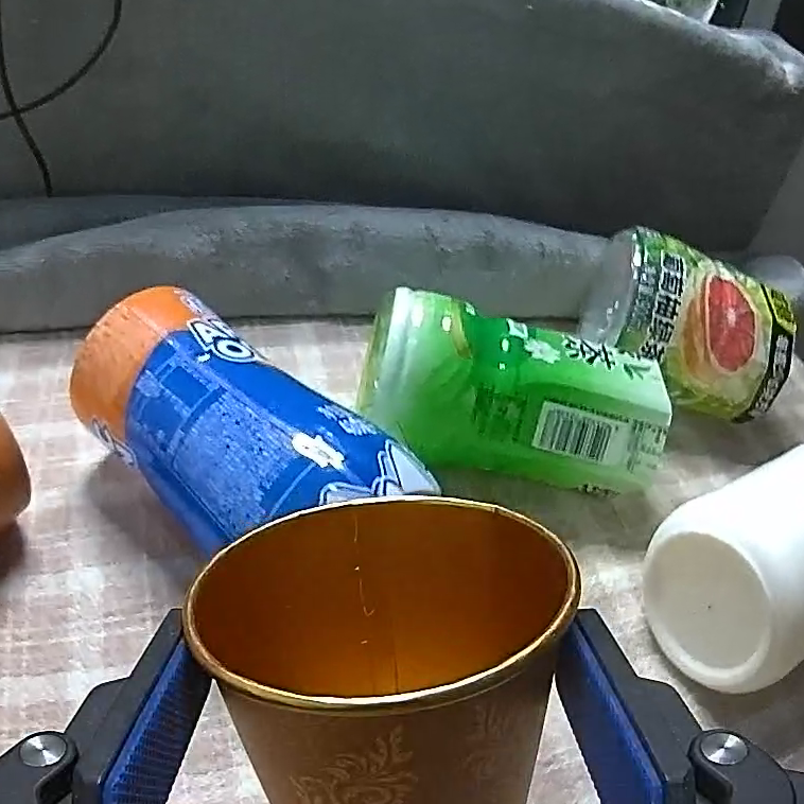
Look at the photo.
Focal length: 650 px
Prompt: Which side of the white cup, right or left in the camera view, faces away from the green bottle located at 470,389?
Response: right

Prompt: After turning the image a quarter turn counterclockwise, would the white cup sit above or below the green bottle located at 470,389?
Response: above

